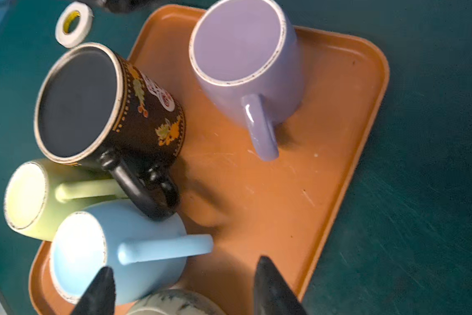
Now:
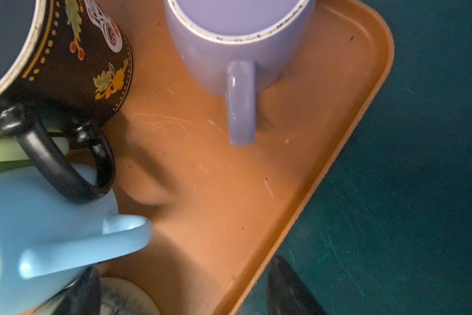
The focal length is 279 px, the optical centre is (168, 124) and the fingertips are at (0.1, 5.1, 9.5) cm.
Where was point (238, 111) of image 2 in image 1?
[257, 133]
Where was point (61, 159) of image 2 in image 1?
[139, 184]
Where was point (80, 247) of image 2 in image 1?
[157, 244]
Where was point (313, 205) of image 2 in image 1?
[351, 207]
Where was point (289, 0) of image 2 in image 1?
[270, 49]
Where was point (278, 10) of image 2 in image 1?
[265, 57]
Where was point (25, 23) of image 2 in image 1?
[112, 99]
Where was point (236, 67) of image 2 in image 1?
[246, 100]
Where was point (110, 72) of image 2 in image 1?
[167, 125]
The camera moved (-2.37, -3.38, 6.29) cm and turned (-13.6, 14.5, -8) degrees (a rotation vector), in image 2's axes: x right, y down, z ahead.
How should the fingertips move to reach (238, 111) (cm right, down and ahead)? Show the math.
Match in image 1: (257, 133)
Lens distortion: small
Corrected for the turn = (257, 133) rotated by (13.6, -14.5, 8) degrees = (187, 74)
Shift in x = 187 - 238 = -51 px
Pixels from centre = 187 - 168 = 19 px
Depth = (focal length · move right - pixels from centre · move ahead) / shift = (279 · (-2.37) - 19 · 6.29) / (-51) = (-661.23 - 119.51) / (-51) = -780.74 / (-51) = 15.3 cm
Right of the camera = (x - centre x) · depth / focal length = (238 - 168) · 15.3 / 279 = 3.8 cm
Down from the camera = (y - centre y) · depth / focal length = (111 - 124) · 15.3 / 279 = -0.7 cm
From the fingertips = (right, down, depth) - fingertips = (3.8, -0.7, 15.3) - (0.1, 5.1, 9.5) = (3.7, -5.8, 5.8) cm
Would closing now pinch that exact spot? no
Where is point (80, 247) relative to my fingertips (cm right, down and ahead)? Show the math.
Match in image 1: (157, 244)
Lens distortion: small
Corrected for the turn = (157, 244) rotated by (13.6, -14.5, 8) degrees = (75, 168)
Shift in y = 168 - 247 = -79 px
Pixels from centre = 168 - 124 = 44 px
Depth = (focal length · move down - pixels from centre · move ahead) / shift = (279 · (-3.38) - 44 · 6.29) / (-79) = (-943.02 - 276.76) / (-79) = -1219.78 / (-79) = 15.4 cm
Right of the camera ≈ -4.9 cm
Down from the camera ≈ 6.3 cm
From the fingertips = (right, down, depth) - fingertips = (-4.9, 6.3, 15.4) - (0.1, 5.1, 9.5) = (-5.0, 1.2, 5.9) cm
Would closing now pinch that exact spot? no
